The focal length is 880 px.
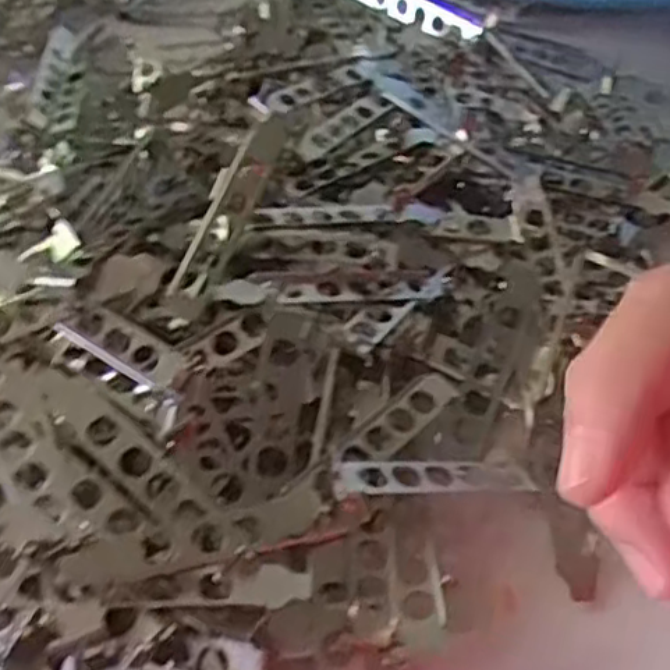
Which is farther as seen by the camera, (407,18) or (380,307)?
(407,18)

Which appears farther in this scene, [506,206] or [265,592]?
[506,206]

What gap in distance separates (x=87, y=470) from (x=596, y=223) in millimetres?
302

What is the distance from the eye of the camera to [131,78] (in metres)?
0.590

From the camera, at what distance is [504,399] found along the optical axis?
0.412 m

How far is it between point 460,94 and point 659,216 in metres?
0.153

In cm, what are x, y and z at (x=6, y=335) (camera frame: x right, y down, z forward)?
(-14.2, 0.0, 37.9)

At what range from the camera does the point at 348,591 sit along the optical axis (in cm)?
34.9

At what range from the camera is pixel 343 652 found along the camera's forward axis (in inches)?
13.24

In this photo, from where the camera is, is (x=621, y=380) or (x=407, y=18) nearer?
(x=621, y=380)

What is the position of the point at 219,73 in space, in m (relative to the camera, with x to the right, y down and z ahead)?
(-0.079, -0.180, 0.597)

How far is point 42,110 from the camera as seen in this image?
0.564 meters

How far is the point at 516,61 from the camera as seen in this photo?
0.606 m

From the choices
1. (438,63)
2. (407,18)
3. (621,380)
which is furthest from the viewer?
(407,18)

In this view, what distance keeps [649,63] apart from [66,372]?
1.575 feet

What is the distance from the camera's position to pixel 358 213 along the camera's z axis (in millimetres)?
449

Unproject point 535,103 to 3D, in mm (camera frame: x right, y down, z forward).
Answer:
(129, -149, 559)

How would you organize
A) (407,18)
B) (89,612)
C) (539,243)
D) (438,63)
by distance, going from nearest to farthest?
(89,612) < (539,243) < (438,63) < (407,18)

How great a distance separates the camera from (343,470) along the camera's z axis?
1.186ft

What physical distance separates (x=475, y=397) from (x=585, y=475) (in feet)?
0.764

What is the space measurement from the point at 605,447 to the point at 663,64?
52.9 centimetres

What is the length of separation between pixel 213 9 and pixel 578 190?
33.4cm

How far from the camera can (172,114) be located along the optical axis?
541 millimetres
